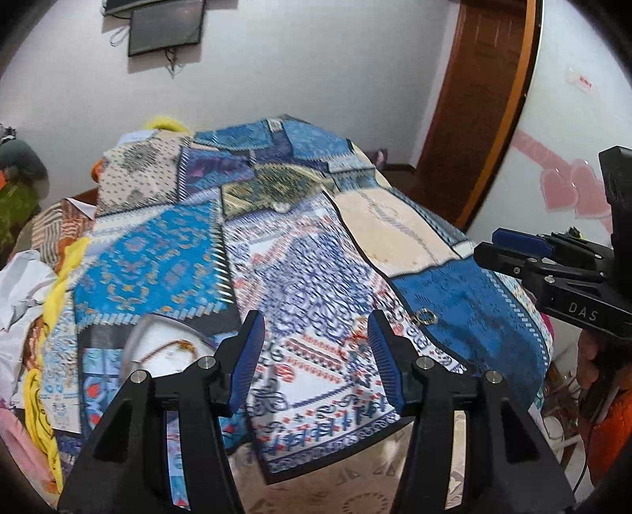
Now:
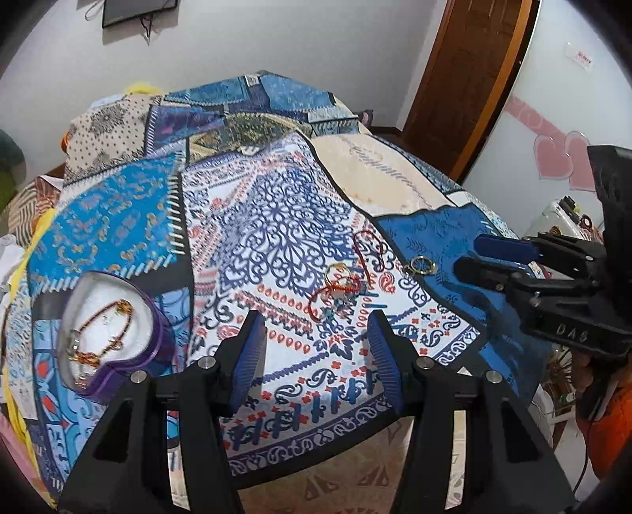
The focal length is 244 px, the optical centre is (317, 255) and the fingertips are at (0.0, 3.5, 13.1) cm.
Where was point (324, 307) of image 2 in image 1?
[351, 351]
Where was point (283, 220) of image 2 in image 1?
[318, 282]
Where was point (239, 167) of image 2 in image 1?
[274, 225]
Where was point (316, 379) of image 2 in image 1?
[345, 401]
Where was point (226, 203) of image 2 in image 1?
[266, 259]
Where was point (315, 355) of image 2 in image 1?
[344, 385]
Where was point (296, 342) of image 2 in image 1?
[330, 375]
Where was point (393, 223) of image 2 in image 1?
[404, 282]
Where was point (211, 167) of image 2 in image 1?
[249, 223]
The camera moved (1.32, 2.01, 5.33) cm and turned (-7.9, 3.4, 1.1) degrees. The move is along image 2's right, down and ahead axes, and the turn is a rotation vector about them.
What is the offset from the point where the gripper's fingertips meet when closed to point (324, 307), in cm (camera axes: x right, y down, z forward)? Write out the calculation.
In image 1: (351, 351)
Lens distortion: too large to triangulate
Estimated depth ≈ 14.7 cm
Right of the camera = (x - centre x) × depth / focal length = (324 - 317) × 14.7 / 244 = 0.4 cm
Down from the camera = (y - centre y) × depth / focal length = (307 - 255) × 14.7 / 244 = 3.1 cm
From the fingertips = (right, down, depth) - fingertips = (0.4, 3.1, 14.7) - (0.0, 3.5, 13.1) = (0.4, -0.4, 1.6) cm
Between the fingers? no
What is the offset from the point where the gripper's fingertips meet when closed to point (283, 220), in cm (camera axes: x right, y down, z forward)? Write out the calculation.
In image 1: (318, 282)
Lens distortion: small
Corrected for the turn = (318, 282) rotated by (7.9, -3.4, -1.1) degrees = (304, 248)
Shift in y = 248 - 220 = 28 px
Pixels from centre = 248 - 255 = -7 px
Depth = (focal length × move down - pixels from centre × move ahead) / shift = (244 × 2.01 - (-7) × 5.33) / 28 = (490.44 - (-37.31)) / 28 = 527.75 / 28 = 18.8 cm
Right of the camera = (x - centre x) × depth / focal length = (283 - 317) × 18.8 / 244 = -2.6 cm
Down from the camera = (y - centre y) × depth / focal length = (220 - 255) × 18.8 / 244 = -2.7 cm
From the fingertips = (right, down, depth) - fingertips = (-2.6, -2.7, 18.8) - (0.0, 3.5, 13.1) = (-2.6, -6.2, 5.7) cm
Between the fingers? no
